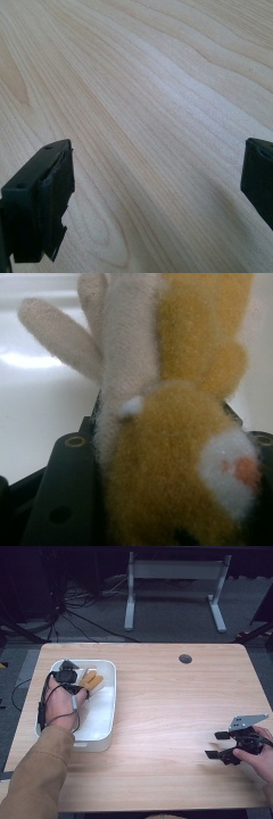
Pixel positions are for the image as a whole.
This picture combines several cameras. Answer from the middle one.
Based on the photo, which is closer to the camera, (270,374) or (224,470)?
(224,470)

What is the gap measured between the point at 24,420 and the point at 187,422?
135mm

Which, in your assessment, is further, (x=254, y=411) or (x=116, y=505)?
(x=254, y=411)

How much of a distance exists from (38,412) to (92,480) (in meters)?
0.117

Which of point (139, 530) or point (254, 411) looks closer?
point (139, 530)

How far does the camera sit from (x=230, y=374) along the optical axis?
83 mm

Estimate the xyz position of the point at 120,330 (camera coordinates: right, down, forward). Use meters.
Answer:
(-0.005, -0.025, 0.077)

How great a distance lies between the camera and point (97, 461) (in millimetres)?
74

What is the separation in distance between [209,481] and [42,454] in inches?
5.29

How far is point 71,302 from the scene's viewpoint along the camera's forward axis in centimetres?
18.4

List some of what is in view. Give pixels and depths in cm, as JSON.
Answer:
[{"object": "soft toy", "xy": [169, 461], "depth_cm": 6.1}, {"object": "cream limbs", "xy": [61, 336], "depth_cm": 10.1}]

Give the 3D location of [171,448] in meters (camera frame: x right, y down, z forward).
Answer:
(0.009, 0.010, 0.062)

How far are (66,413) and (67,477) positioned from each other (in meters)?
0.110

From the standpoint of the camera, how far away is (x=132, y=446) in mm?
66

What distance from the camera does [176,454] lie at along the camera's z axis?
0.061 meters

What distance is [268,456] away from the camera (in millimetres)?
74

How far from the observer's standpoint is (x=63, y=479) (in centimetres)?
6.5

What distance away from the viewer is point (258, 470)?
65 millimetres
